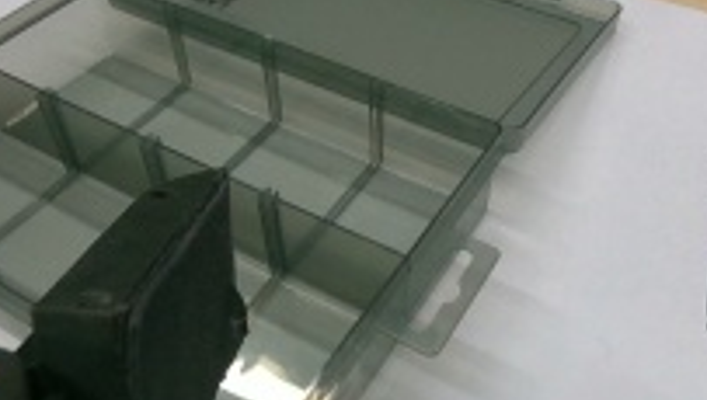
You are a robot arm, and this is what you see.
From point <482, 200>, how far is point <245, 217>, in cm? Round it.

~8 cm

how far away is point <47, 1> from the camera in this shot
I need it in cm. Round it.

Point <47, 1> sits about 31 cm away.

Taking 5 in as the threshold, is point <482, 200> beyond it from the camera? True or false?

true

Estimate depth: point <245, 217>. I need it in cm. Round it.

Point <245, 217> sits about 25 cm away.

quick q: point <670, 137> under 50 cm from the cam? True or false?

true

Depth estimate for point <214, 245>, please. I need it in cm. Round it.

Estimated at 9 cm.

